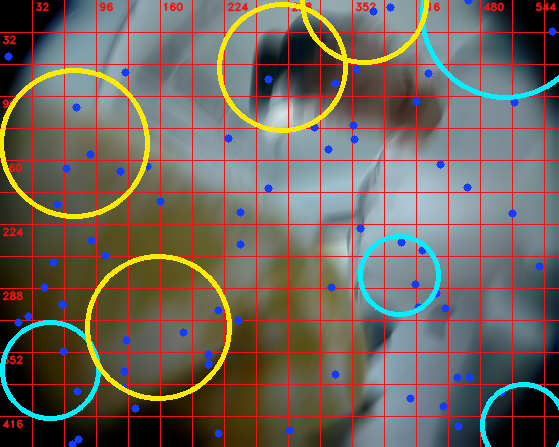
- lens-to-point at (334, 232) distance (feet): 8
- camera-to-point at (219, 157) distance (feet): 6
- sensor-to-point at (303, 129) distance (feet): 7
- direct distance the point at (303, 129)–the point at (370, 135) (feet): 5
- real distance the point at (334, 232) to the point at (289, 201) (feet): 4
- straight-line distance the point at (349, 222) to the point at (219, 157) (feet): 9
